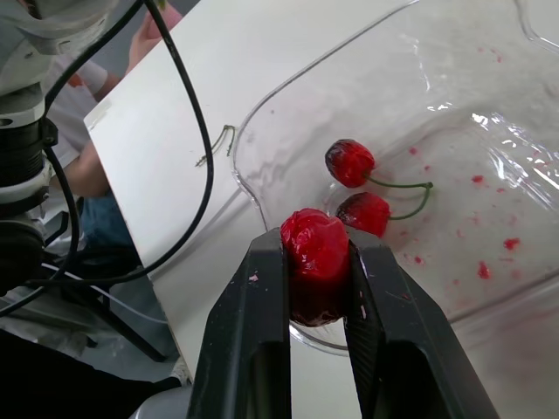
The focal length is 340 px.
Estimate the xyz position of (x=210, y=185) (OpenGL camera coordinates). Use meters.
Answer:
(-0.066, 0.023, -0.323)

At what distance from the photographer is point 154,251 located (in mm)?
332

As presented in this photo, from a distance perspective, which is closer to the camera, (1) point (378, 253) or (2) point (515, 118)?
(1) point (378, 253)

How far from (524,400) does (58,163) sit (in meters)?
0.33

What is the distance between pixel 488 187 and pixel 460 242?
3.6cm

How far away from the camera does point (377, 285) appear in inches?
2.63

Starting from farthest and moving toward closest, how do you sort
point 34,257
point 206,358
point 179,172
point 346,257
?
point 179,172 > point 34,257 > point 346,257 > point 206,358

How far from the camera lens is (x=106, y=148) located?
497 mm

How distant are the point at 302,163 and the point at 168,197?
16.3 cm

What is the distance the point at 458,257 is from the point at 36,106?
0.814 feet

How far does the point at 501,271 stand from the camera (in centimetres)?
16.6

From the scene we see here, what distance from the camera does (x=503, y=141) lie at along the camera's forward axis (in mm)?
195

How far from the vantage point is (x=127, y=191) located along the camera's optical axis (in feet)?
1.38

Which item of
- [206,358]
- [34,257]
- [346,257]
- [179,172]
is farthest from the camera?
[179,172]

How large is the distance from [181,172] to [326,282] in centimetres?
32.0

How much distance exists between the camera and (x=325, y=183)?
0.834ft

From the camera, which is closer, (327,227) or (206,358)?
(206,358)

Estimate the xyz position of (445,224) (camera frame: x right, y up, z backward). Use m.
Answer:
(0.092, -0.008, -0.192)

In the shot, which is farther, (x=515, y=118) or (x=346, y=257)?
(x=515, y=118)

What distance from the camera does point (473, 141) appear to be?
0.674 ft

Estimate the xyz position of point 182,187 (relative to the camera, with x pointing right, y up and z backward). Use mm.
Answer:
(-101, 23, -353)

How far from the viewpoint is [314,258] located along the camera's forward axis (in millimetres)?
77

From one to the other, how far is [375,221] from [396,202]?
2.5 centimetres
